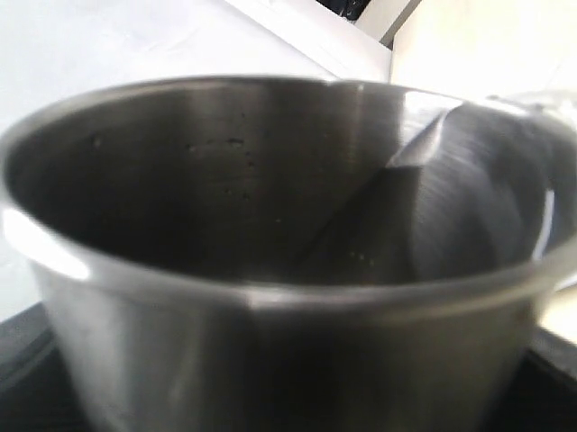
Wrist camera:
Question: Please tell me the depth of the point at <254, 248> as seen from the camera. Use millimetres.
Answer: The depth is 150 millimetres.

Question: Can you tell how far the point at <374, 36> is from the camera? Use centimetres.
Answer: That's 109.1 centimetres.

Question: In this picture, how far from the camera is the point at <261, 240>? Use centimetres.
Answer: Close to 14.9 centimetres.

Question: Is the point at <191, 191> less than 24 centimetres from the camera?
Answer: yes

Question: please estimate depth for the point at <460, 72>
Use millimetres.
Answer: Approximately 583 millimetres.

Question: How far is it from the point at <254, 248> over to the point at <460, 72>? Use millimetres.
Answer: That's roughly 525 millimetres.

